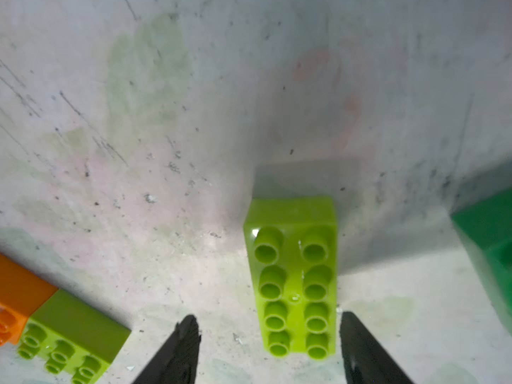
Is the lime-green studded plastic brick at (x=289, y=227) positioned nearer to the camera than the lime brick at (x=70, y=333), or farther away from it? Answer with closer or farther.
closer
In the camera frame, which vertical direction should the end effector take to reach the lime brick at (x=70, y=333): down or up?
down
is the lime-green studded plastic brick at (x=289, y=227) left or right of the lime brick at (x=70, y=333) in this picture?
right
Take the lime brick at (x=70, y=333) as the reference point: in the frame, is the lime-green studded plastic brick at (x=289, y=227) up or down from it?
up
